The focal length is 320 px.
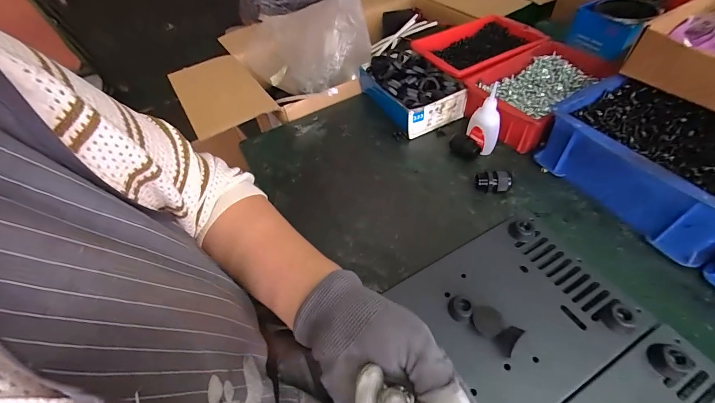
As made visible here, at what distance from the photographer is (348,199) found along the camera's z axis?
1.375 feet

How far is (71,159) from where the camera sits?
163 mm

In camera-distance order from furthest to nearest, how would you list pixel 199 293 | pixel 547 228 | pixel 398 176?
pixel 398 176, pixel 547 228, pixel 199 293

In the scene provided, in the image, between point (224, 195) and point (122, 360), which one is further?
point (224, 195)

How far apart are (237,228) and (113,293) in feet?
0.40

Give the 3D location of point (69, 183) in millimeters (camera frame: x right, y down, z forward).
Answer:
(-140, -9, 155)

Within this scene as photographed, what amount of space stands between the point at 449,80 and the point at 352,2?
0.800 feet

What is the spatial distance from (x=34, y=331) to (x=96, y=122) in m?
0.11

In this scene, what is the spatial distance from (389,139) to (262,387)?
35.3 centimetres

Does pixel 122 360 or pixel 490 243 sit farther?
pixel 490 243

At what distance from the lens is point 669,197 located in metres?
0.30

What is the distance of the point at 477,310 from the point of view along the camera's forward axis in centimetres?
29.4

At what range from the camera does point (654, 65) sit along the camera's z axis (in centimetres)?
35.7

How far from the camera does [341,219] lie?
0.40 meters

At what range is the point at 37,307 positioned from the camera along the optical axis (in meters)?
0.14

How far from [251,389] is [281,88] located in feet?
1.89

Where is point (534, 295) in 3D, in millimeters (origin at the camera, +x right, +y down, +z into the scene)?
(169, 90, 306)

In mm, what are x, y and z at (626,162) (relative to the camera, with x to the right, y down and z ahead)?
(271, -40, 322)

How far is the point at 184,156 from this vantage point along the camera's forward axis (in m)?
0.27

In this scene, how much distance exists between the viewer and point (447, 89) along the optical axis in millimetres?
471

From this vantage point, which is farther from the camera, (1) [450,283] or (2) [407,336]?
(1) [450,283]

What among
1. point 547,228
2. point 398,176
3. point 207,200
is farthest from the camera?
point 398,176

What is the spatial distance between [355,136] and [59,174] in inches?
15.16
